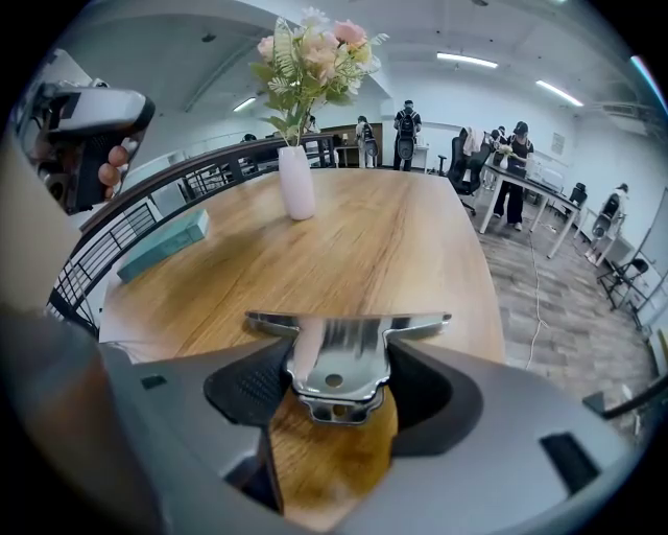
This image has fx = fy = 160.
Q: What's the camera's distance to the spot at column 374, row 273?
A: 17.0 cm.
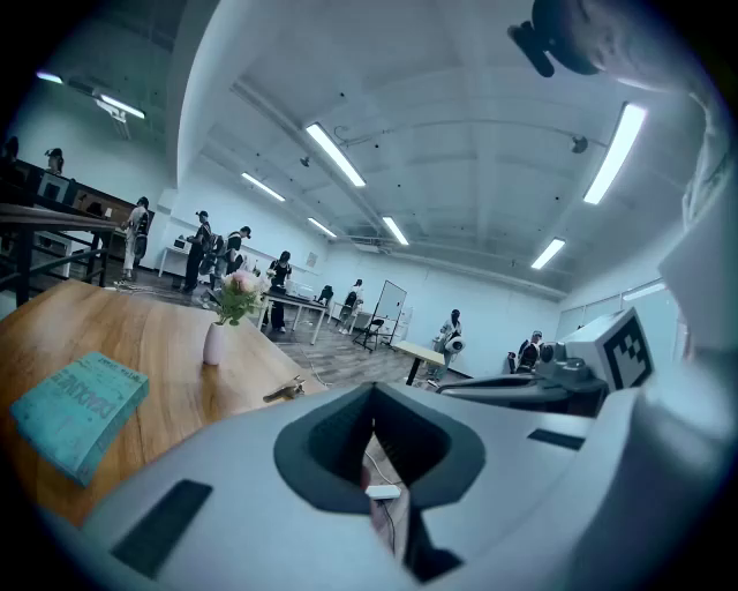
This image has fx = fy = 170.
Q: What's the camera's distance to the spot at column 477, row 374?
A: 363.3 cm.
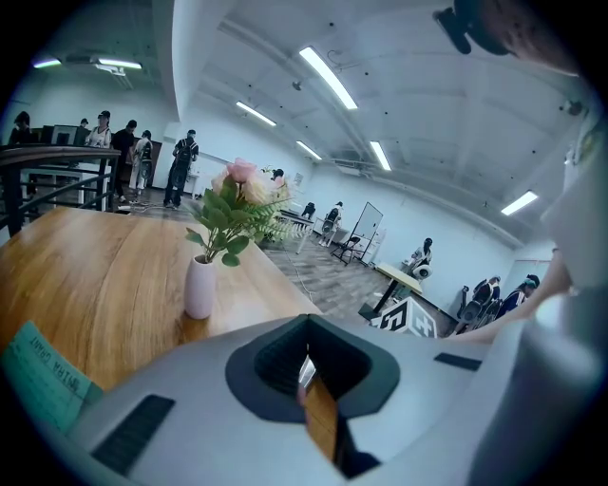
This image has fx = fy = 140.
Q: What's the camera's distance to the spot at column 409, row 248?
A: 360.7 cm.
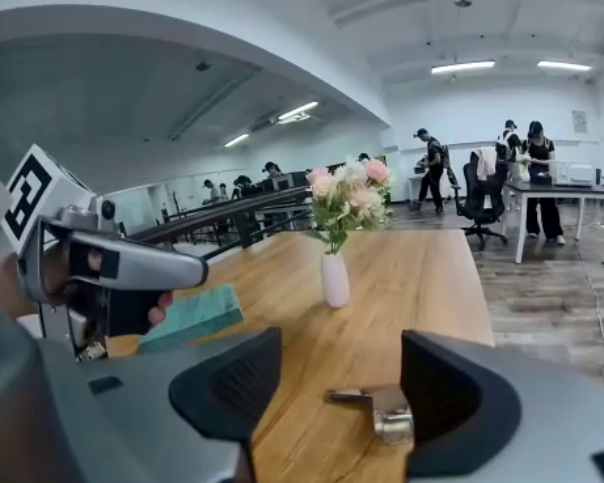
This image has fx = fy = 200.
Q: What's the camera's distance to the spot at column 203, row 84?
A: 329.5 cm.
